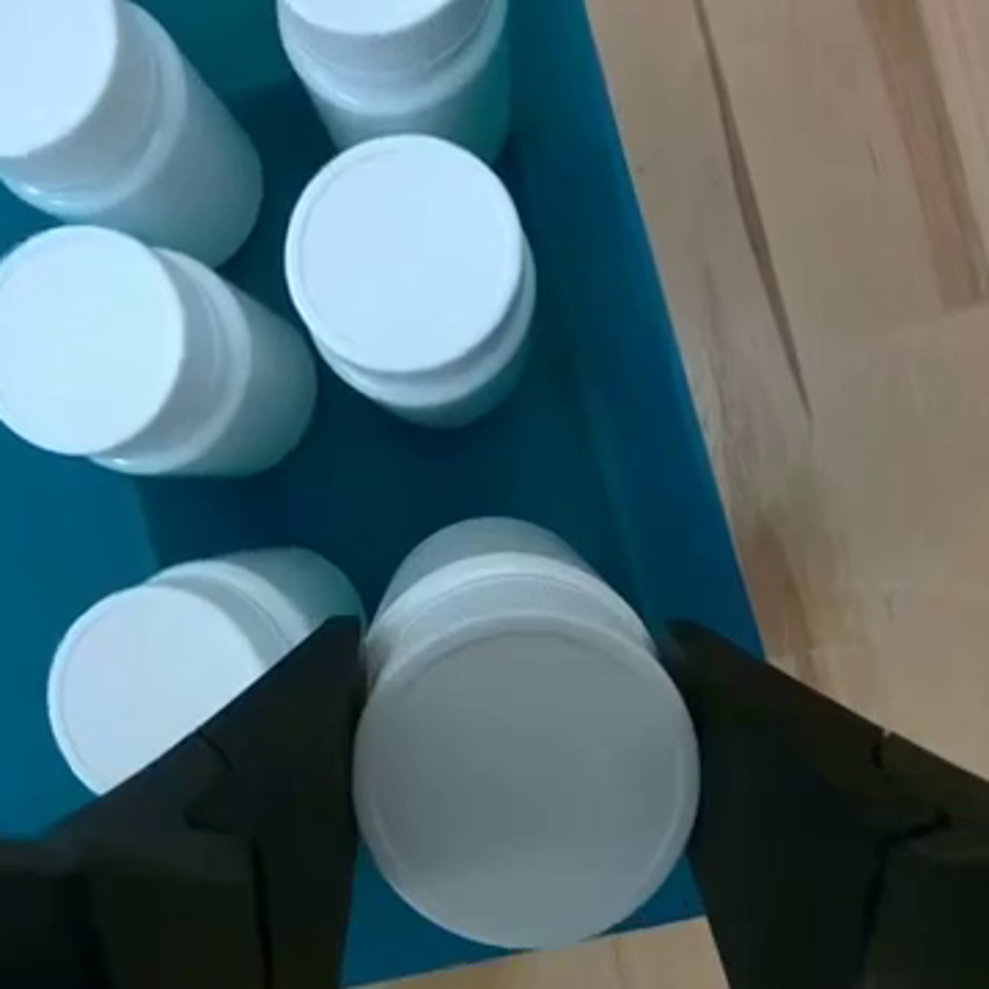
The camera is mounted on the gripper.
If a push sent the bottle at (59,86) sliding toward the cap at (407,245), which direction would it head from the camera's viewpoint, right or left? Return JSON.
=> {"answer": "right"}
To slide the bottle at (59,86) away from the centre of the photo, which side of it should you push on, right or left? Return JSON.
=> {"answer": "right"}
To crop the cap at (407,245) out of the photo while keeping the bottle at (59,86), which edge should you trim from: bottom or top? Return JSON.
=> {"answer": "bottom"}
